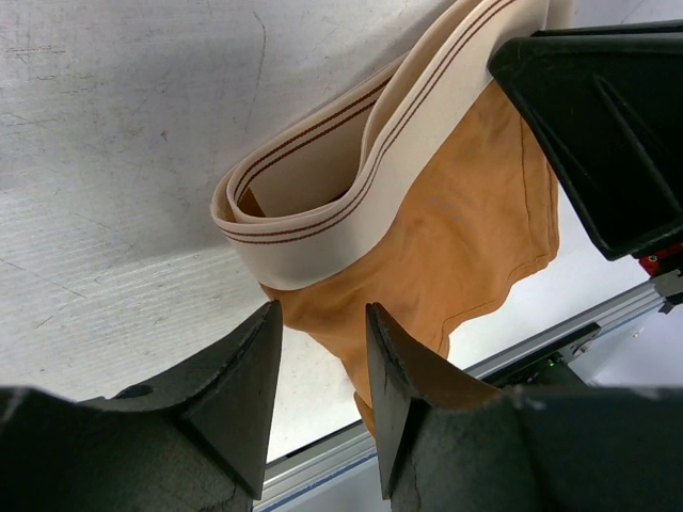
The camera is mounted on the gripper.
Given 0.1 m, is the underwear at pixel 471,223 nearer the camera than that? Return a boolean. False
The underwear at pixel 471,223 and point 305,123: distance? 0.112 m.
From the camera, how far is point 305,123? 0.143 m.
